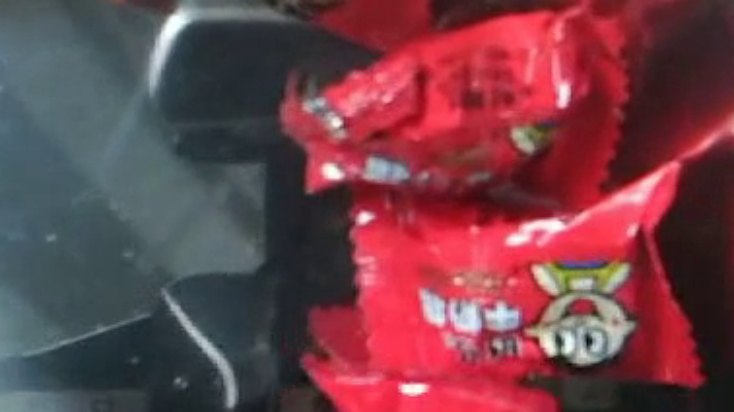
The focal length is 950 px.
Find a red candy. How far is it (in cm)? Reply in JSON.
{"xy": [467, 288], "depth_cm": 11.0}
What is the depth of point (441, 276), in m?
0.11
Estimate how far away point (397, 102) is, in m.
0.10
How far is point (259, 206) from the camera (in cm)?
12.0
